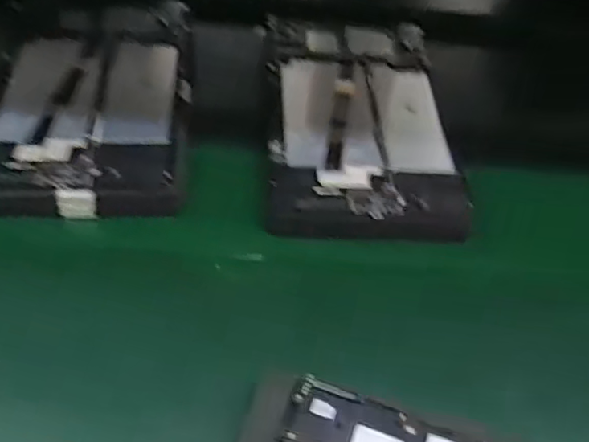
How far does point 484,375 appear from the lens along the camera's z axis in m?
0.425

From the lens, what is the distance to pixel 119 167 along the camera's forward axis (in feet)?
1.351

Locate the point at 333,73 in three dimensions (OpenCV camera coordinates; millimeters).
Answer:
(33, -127, 505)

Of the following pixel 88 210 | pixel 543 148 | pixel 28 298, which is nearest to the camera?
pixel 88 210

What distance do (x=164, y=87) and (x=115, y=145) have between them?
71 mm

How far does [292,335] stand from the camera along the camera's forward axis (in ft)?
1.528

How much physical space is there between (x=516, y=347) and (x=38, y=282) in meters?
0.368

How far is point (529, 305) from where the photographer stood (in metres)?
0.423

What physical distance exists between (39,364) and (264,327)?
0.597 ft

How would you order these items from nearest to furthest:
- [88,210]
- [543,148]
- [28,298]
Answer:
[88,210] → [28,298] → [543,148]

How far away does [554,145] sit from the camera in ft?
2.572

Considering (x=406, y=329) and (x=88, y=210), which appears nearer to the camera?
(x=88, y=210)

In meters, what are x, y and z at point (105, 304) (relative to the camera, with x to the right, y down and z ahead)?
(-0.155, 0.069, 0.469)

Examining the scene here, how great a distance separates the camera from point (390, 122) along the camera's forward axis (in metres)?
0.472

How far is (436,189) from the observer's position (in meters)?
0.429

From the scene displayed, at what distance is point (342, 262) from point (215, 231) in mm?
107

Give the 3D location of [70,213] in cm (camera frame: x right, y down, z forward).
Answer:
(-16.0, -0.5, 41.0)

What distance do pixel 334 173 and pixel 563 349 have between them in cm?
20.3

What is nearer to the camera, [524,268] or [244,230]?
[524,268]

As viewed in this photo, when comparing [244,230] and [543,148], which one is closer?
[244,230]

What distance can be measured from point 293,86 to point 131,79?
0.132m

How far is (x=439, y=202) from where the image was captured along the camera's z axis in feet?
1.391

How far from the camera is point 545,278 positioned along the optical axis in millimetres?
421
